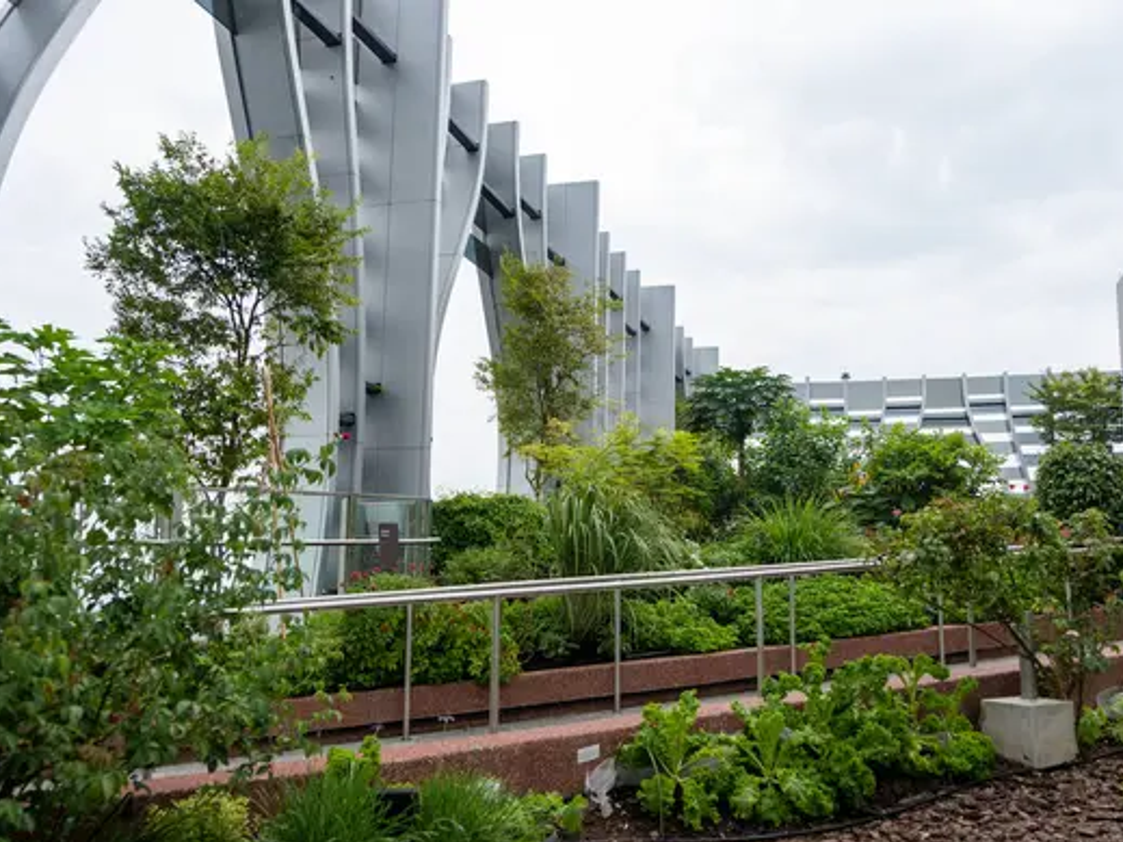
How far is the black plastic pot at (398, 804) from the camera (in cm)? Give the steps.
Endpoints: (378, 800), (419, 800)
Actual size ≈ 17.1 cm
Apparent size = 419 - 378 = 41 px
Focal length ≈ 1000 px
Distance from the camera = focal length × actual size / apparent size = 1000 × 17.1 / 41 = 417.1 cm
